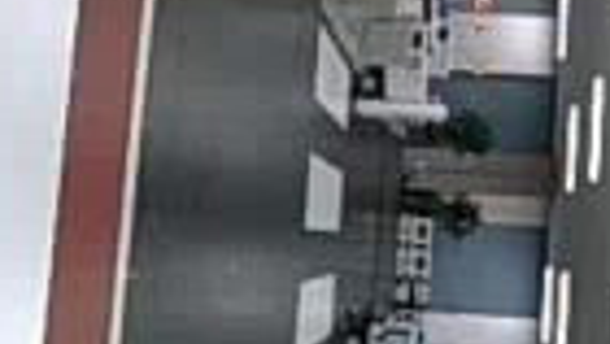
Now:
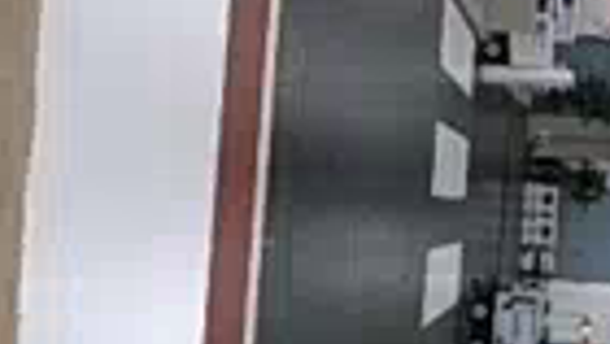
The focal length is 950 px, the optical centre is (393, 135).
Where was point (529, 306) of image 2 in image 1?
[402, 338]
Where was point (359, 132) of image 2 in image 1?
[231, 165]
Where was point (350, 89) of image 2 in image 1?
[222, 121]
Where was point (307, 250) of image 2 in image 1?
[173, 281]
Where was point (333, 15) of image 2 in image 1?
[206, 48]
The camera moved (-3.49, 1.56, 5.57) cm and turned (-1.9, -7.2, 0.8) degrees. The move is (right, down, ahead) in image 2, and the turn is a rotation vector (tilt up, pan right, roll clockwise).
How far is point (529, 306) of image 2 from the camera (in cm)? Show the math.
Match in image 1: (402, 338)
Lens distortion: small
Corrected for the turn = (402, 338) rotated by (1.9, 7.2, -0.8) degrees = (524, 306)
Parallax in x = 524 − 529 = -5 px, too small to triangulate
Estimated depth ≈ 957.7 cm
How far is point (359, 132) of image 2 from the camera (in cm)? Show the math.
Match in image 1: (231, 165)
Lens distortion: small
Corrected for the turn = (231, 165) rotated by (1.9, 7.2, -0.8) degrees = (352, 135)
Parallax in x = 352 − 359 = -7 px, too small to triangulate
Estimated depth ≈ 457.9 cm
